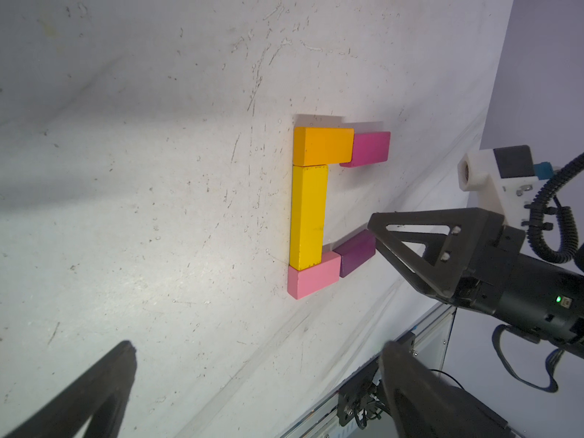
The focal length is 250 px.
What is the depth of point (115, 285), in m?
0.16
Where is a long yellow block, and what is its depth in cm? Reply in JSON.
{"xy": [308, 177], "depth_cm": 20.9}
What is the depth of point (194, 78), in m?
0.16
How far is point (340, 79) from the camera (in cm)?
22.2
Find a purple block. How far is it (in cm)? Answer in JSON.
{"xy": [357, 250], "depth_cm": 27.9}
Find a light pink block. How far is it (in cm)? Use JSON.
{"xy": [308, 280], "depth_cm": 24.1}
